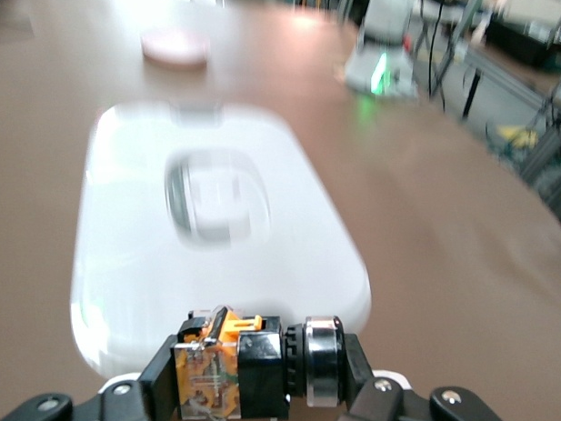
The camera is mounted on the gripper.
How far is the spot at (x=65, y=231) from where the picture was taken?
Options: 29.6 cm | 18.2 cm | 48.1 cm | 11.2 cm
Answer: 48.1 cm
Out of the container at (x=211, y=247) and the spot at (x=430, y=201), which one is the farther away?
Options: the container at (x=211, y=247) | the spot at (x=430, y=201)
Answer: the spot at (x=430, y=201)
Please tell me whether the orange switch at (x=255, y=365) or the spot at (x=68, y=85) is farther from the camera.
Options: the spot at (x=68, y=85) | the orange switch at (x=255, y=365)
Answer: the spot at (x=68, y=85)
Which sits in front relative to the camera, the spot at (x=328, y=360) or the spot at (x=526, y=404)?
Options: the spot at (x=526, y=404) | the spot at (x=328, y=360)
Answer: the spot at (x=328, y=360)
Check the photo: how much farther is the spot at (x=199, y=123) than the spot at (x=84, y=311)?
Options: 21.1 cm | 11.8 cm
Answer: 21.1 cm
